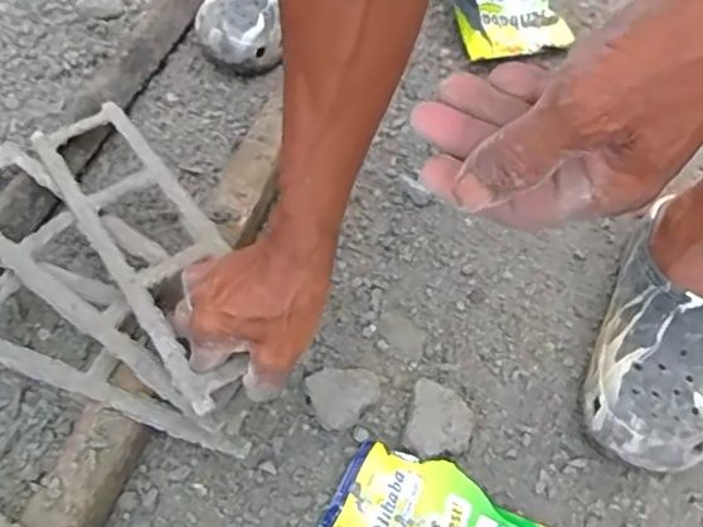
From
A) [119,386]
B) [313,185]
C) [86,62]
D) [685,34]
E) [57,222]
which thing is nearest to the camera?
[685,34]

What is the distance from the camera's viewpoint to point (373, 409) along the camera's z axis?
0.581m

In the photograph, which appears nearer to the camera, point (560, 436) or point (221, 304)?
point (221, 304)

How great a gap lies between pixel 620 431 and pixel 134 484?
375 mm

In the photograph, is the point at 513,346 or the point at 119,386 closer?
the point at 119,386

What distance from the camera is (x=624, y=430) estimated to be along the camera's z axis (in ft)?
1.761

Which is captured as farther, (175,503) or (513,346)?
(513,346)

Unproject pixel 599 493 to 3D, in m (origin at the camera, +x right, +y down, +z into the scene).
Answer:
(0.194, 0.180, 0.556)

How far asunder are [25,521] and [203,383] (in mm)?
159

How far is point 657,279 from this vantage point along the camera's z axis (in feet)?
1.888

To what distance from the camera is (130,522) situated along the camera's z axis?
1.758ft

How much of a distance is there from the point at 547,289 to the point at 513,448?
0.157 m

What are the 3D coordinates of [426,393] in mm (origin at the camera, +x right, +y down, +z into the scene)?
(61, 106, 577)

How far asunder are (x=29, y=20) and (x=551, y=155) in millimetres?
763

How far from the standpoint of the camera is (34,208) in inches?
26.09

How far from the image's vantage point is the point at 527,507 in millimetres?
549

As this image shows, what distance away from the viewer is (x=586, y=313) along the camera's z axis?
642 millimetres

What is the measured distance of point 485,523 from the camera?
52.4 cm

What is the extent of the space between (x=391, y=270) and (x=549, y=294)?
147mm

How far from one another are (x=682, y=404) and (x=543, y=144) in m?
0.387

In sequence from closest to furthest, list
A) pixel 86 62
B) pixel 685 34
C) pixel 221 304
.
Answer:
pixel 685 34, pixel 221 304, pixel 86 62

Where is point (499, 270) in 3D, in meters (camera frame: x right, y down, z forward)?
(0.139, 0.007, 0.665)

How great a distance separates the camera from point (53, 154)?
665 mm
